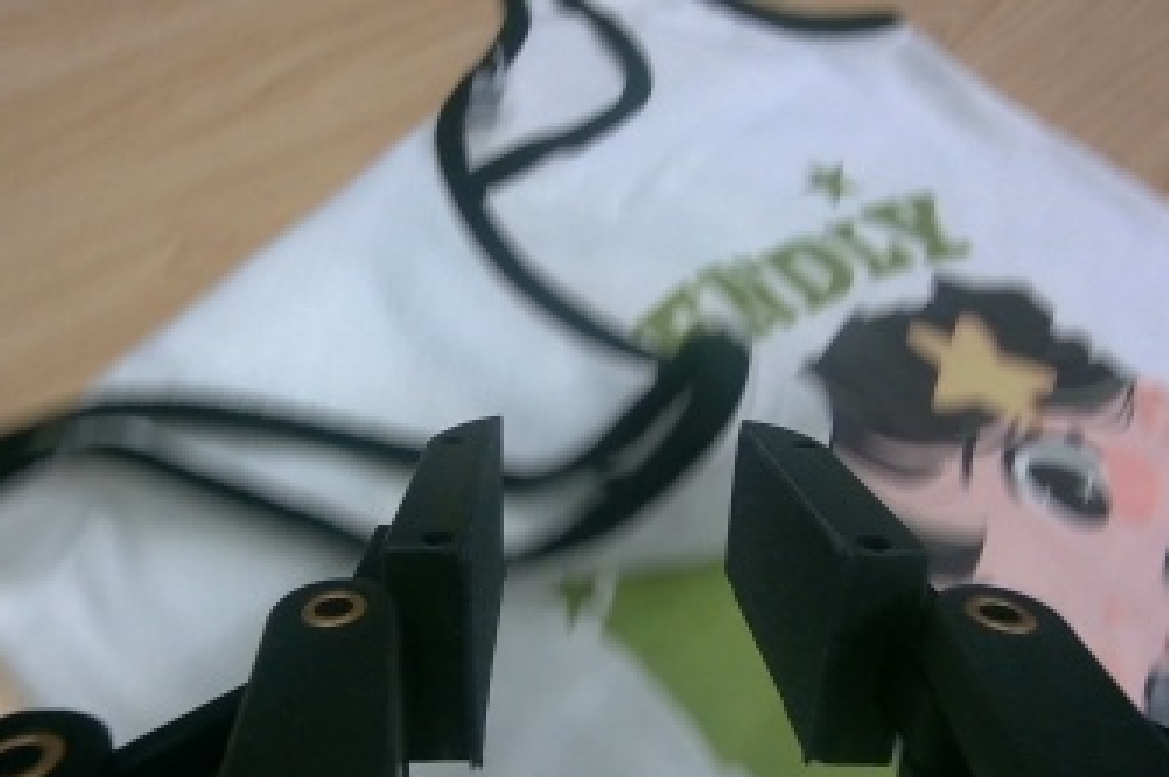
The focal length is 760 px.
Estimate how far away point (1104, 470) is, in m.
0.183
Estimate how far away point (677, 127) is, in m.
0.255
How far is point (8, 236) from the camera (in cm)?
21.0
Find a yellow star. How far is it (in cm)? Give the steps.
Location: (995, 383)
Edges: (925, 358), (1053, 381)
Size in the image = sqrt((1053 - 925)**2 + (381 - 358)**2) = 130 px
Actual size ~ 3.4 cm
Distance = focal length * actual size / size in the image = 760 * 3.4 / 130 = 19.9 cm
